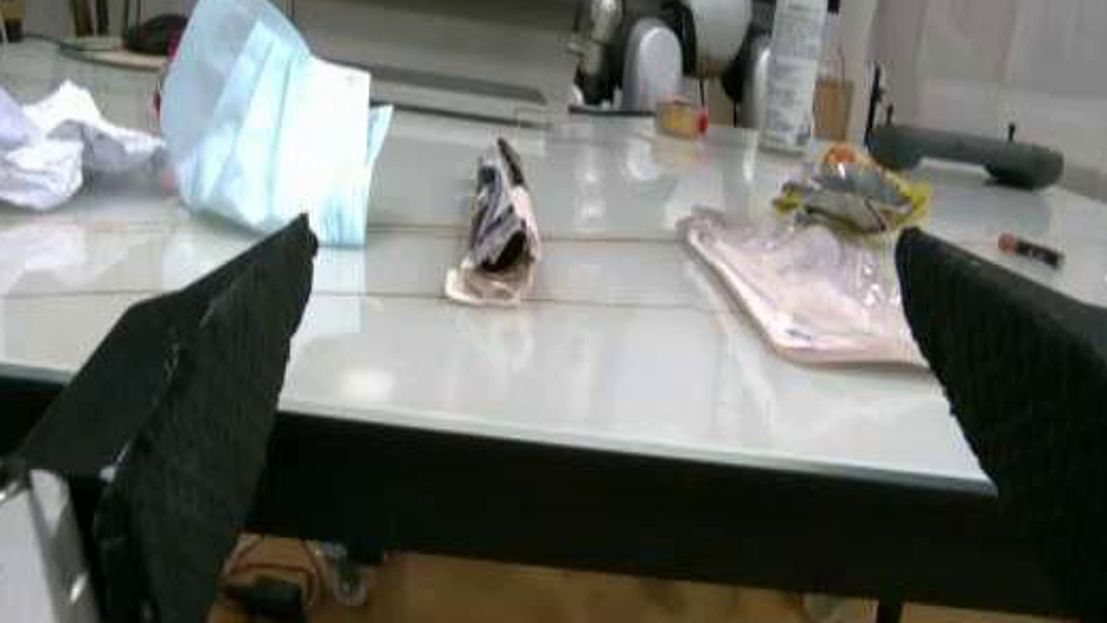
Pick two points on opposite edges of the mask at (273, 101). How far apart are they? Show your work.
True size ≈ 11.4 cm
Edges: (166, 79), (387, 126)
Size in pixels = √((387 − 166)² + (126 − 79)²) = 226 px
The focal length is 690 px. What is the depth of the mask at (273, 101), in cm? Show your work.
Distance from the camera = focal length × true size / size in pixels = 690 × 11.4 / 226 = 34.8 cm
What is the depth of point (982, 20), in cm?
186.3
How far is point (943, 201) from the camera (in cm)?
70.1
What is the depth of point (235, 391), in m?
0.094
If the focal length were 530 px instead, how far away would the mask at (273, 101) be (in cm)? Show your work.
Distance from the camera = focal length × true size / size in pixels = 530 × 11.4 / 226 = 26.7 cm
